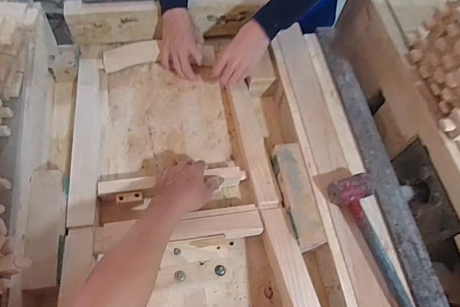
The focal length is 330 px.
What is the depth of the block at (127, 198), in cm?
64.0
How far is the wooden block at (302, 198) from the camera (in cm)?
63.3
